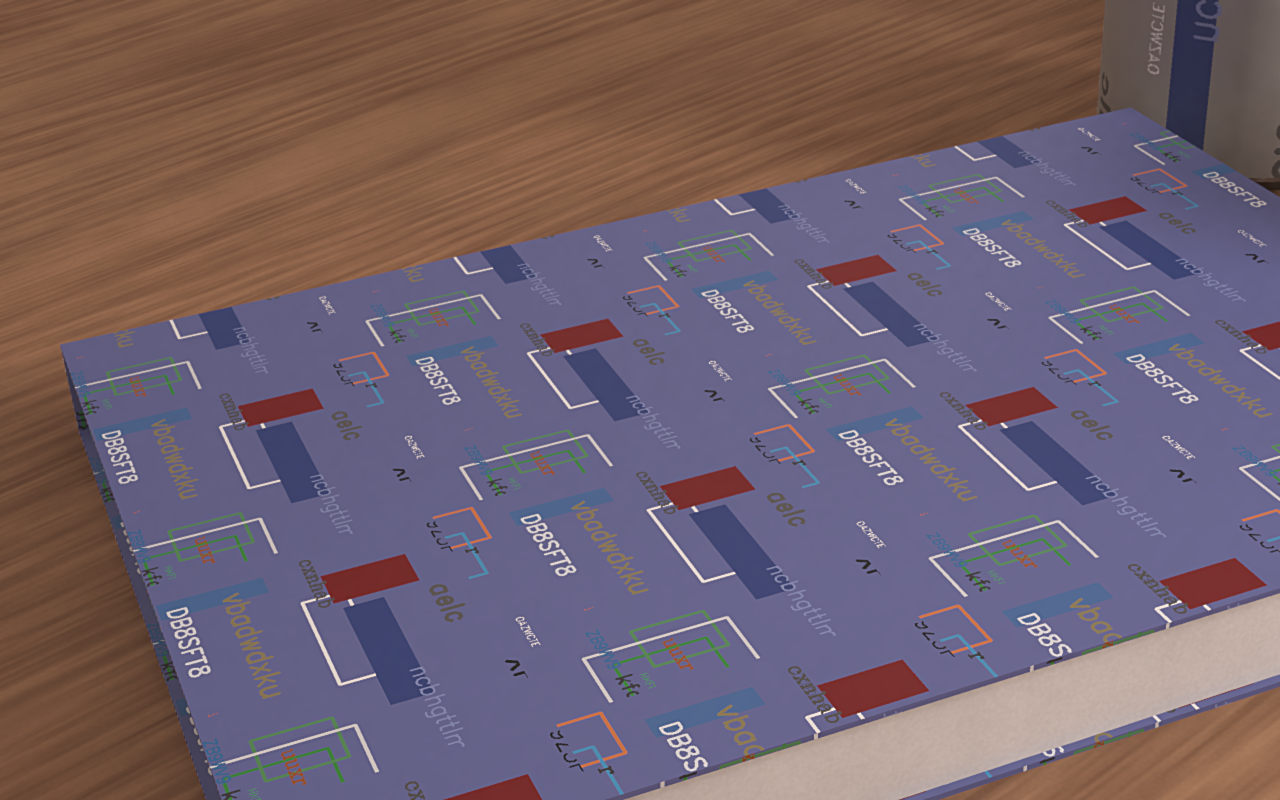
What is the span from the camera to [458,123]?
0.520 meters

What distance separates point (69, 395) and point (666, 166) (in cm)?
15.5

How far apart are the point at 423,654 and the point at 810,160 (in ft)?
0.735

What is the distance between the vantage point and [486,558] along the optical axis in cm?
32.1

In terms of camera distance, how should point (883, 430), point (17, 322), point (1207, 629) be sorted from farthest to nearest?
point (17, 322)
point (883, 430)
point (1207, 629)

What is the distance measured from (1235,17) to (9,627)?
0.921 ft

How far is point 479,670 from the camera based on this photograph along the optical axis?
0.297 meters

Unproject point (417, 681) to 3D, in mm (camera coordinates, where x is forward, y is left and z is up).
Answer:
(296, 32, -40)

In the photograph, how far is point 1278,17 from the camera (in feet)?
1.445

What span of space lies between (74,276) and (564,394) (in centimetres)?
14.7

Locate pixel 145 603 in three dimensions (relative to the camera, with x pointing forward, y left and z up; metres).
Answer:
(0.347, 0.083, -0.034)

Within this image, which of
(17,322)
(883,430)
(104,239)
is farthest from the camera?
(104,239)

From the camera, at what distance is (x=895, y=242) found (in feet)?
1.340

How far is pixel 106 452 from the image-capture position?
13.91 inches

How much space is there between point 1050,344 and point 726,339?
0.192 feet

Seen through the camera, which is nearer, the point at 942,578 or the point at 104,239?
the point at 942,578

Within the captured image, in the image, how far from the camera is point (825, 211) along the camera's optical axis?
422 millimetres

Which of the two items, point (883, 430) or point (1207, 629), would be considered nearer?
point (1207, 629)

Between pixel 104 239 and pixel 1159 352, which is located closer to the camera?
pixel 1159 352

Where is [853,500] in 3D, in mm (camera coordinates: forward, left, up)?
(330, -34, -16)

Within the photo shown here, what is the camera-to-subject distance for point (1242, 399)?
352mm

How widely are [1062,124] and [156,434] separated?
0.697 ft

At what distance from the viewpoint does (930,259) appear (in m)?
0.401
